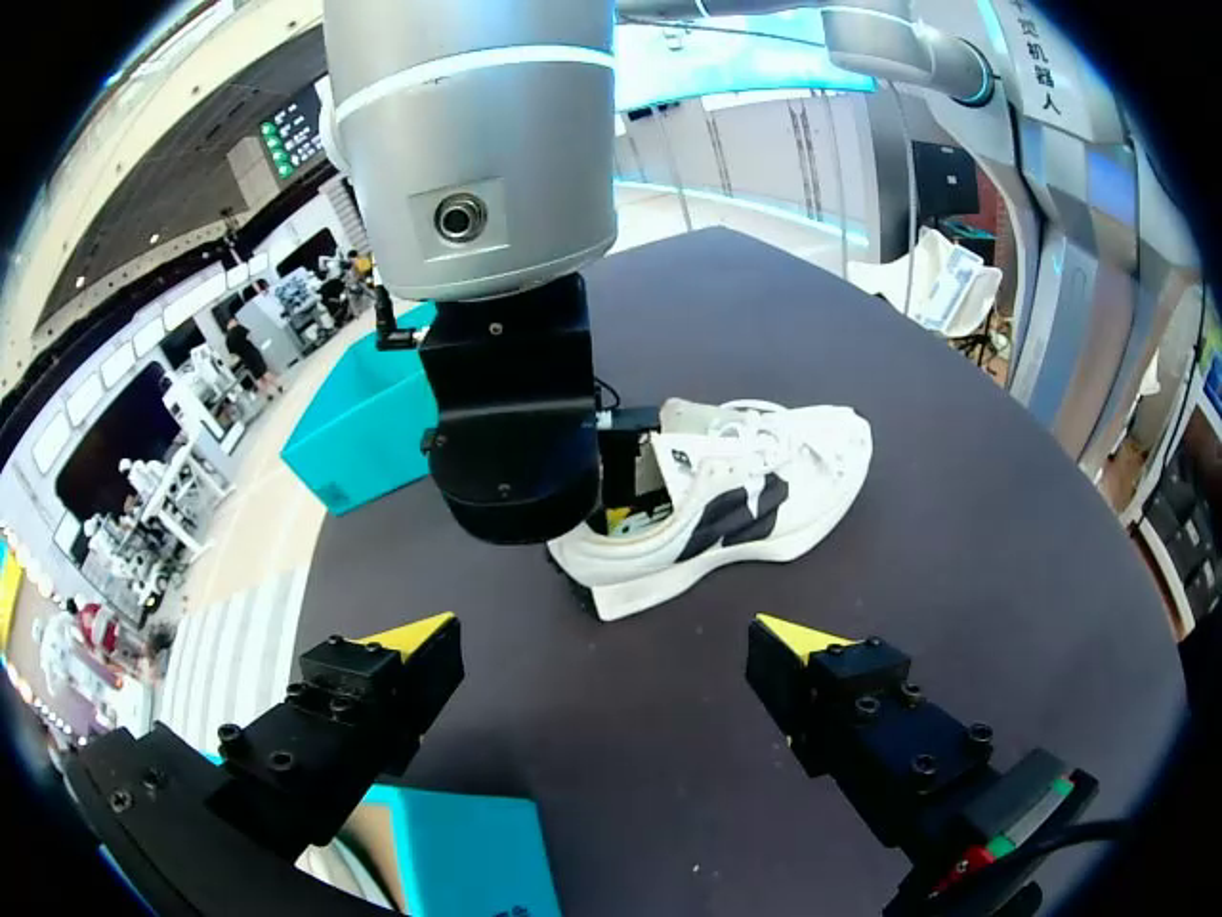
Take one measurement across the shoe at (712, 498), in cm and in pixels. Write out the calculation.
True size ~ 12.9 cm
Edges: (678, 399), (734, 562)
Apparent size = sqrt((734 - 678)**2 + (562 - 399)**2) = 172 px
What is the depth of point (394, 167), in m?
0.078
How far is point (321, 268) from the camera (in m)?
4.878
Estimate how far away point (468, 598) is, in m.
0.359
